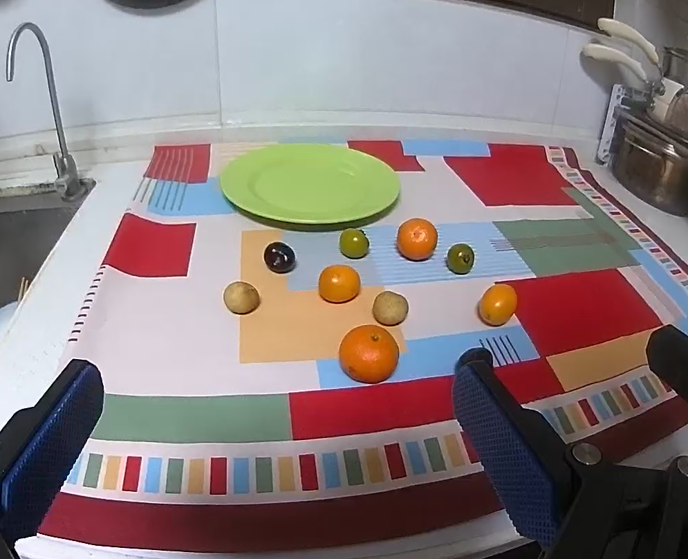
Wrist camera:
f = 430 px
foreground pick, pixel [243, 157] vs pixel [441, 407] ... Pixel [441, 407].
distance to pixel [125, 84] minus distance to pixel [172, 225] ... 8.0 cm.
camera-to-pixel [187, 358] distance ... 29.2 cm.
camera range to pixel [344, 318] ... 34.3 cm.
pixel [380, 436] depth (from camera) ... 26.0 cm.
spatial distance pixel [441, 407] to pixel [172, 225] ... 32.7 cm.
measured distance pixel [344, 318] to pixel [125, 84] ... 47.1 cm.
